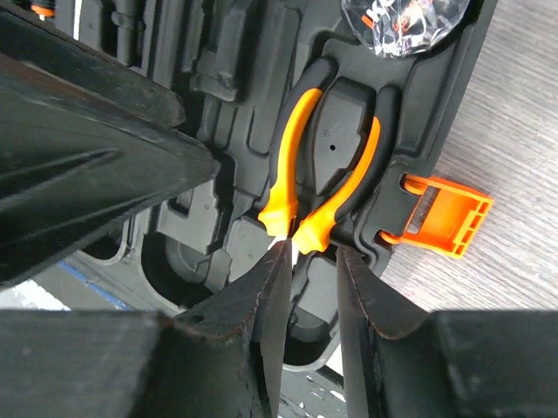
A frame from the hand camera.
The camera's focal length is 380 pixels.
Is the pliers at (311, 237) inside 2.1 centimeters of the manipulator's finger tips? no
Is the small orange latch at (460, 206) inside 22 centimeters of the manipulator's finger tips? yes
